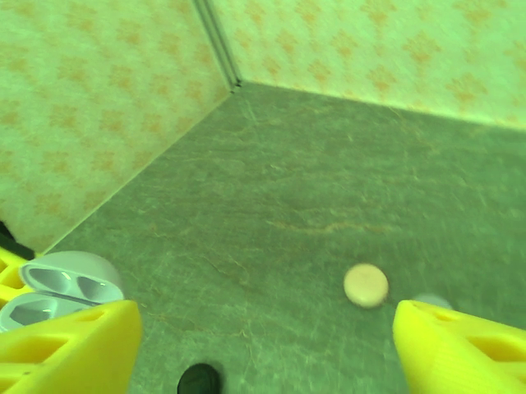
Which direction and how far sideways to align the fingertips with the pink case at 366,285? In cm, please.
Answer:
The side-to-side move that centers the gripper on the pink case at 366,285 is 11.2 centimeters to the right.
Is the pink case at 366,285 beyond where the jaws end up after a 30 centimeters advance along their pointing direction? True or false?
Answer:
false
